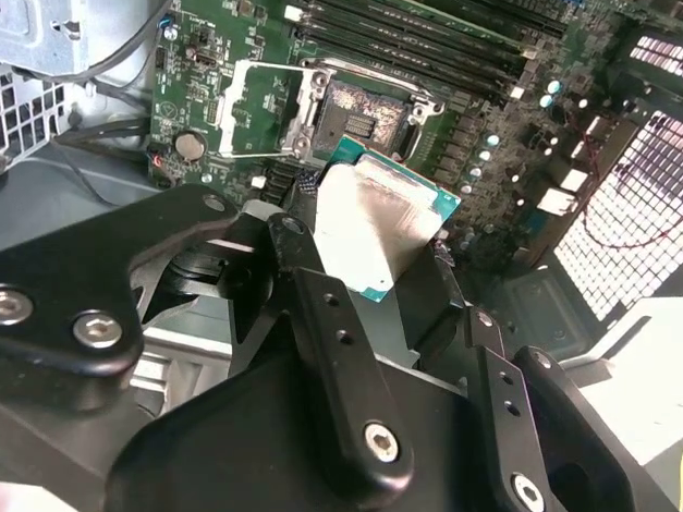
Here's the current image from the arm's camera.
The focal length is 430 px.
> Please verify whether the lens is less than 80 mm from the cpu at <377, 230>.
Nope
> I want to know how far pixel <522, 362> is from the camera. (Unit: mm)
111
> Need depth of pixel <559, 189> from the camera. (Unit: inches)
11.9
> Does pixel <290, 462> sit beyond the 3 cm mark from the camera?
Yep
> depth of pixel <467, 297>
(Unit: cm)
34.1
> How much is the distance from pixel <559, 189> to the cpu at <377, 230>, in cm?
21.5
